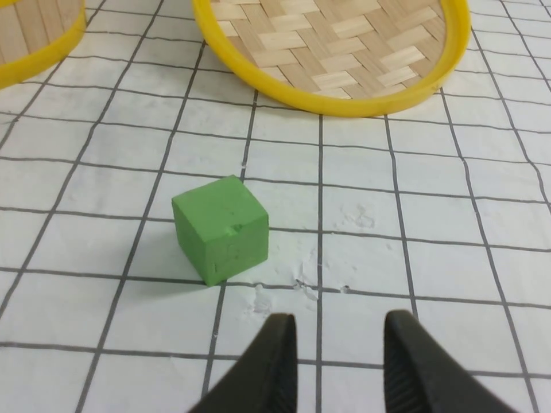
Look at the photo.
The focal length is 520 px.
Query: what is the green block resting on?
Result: a white surface with dark grid lines
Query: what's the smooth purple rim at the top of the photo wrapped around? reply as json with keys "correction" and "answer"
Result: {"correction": "the rim is yellow, not purple", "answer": "a tan woven surface"}
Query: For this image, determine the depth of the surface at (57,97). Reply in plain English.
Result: About 36.6 cm.
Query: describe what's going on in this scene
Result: a green block sits on a white surface marked with a grid of dark lines. behind it are a woven tan item with a yellow rim and part of another yellow-edged item at the top left. two dark gripper fingers poke in from the bottom.
